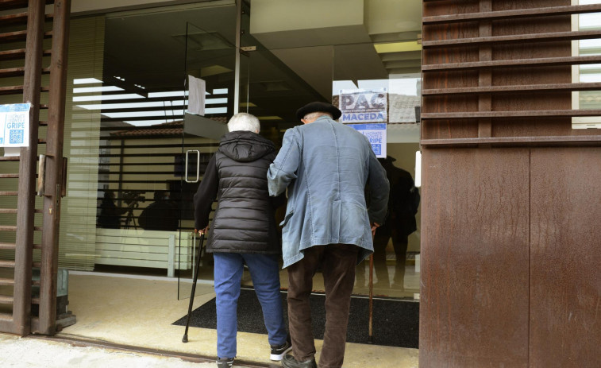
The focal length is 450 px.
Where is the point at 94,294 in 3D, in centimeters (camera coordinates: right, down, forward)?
(-216, 116, 471)

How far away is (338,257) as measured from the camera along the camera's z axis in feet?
8.45

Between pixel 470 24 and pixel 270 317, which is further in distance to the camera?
pixel 270 317

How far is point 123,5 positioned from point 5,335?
395 centimetres

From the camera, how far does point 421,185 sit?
7.93 ft

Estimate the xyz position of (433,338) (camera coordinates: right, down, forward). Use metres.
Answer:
(0.70, 0.82, 2.36)

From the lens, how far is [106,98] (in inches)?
255

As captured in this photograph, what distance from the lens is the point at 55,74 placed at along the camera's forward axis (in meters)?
3.26

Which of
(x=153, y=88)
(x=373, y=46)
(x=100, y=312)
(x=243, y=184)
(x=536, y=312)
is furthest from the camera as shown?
(x=153, y=88)

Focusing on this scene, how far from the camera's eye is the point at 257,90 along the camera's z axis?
7215 millimetres

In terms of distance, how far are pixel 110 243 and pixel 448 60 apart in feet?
17.0

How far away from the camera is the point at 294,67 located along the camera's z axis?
6.90 meters

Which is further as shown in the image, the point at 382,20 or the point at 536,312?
the point at 382,20

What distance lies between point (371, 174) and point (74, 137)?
15.3 feet

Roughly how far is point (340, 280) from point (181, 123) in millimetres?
4835

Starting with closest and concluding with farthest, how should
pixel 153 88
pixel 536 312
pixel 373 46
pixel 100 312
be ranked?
1. pixel 536 312
2. pixel 100 312
3. pixel 373 46
4. pixel 153 88

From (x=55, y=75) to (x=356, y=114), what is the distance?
276 centimetres

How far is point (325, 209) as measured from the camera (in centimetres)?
248

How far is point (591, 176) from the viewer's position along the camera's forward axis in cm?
220

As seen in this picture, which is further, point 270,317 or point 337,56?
point 337,56

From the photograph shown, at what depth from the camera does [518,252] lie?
89.7 inches

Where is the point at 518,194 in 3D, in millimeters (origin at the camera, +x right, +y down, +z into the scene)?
(1113, 53, 2293)

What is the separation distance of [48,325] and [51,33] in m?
2.12
